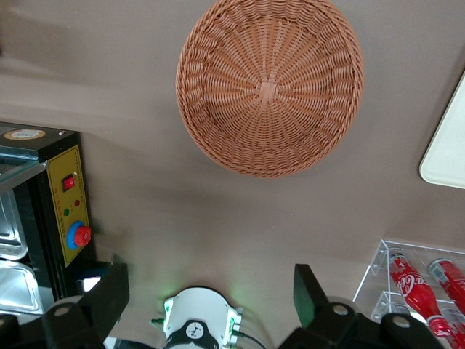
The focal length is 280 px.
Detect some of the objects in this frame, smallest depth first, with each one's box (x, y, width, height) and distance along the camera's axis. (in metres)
1. round wicker basket: [176, 0, 188, 177]; 0.478 m
2. red soda bottle: [389, 248, 64, 89]; 0.506 m
3. black and yellow machine: [0, 122, 97, 200]; 0.513 m
4. white tray: [420, 73, 45, 115]; 0.522 m
5. silver metal tray: [0, 190, 28, 70]; 0.544 m
6. red soda bottle: [429, 259, 36, 55]; 0.583 m
7. silver metal tray: [0, 260, 44, 54]; 0.589 m

